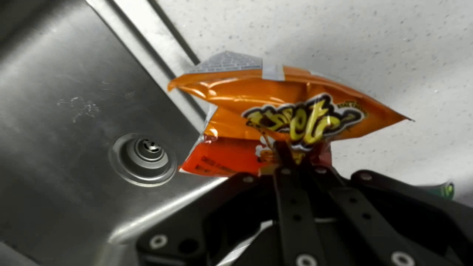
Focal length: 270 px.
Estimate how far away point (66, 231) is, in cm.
49.3
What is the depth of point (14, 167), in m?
0.460
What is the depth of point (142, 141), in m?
0.500
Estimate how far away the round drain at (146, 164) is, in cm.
48.2
